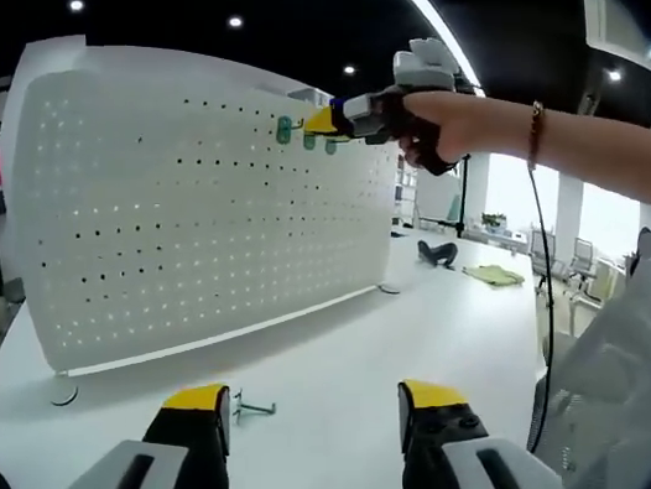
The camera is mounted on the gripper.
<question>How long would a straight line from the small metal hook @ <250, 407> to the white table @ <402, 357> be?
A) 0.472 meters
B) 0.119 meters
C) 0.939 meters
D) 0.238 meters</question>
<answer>D) 0.238 meters</answer>
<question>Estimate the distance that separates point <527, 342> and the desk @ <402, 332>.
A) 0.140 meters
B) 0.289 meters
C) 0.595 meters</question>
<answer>B) 0.289 meters</answer>
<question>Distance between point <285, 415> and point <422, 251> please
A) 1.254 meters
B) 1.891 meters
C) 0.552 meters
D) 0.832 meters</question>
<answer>D) 0.832 meters</answer>
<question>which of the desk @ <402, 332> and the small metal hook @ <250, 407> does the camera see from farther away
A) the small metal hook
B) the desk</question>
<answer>B) the desk</answer>
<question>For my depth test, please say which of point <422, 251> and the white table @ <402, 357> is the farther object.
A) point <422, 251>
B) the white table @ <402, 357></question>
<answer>A) point <422, 251></answer>
